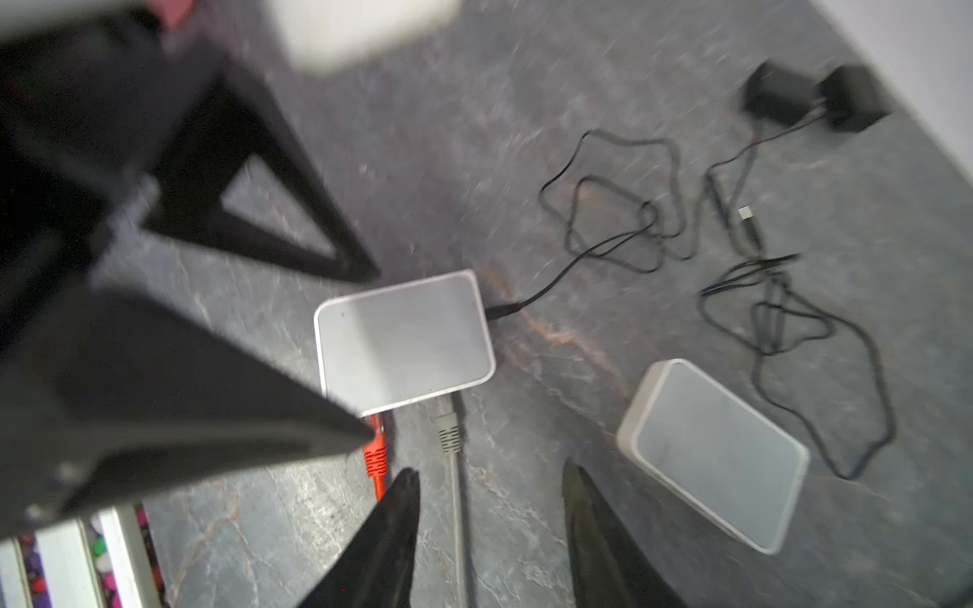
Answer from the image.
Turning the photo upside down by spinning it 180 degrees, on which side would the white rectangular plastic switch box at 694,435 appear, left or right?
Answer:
left
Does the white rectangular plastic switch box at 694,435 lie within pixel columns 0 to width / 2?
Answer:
no
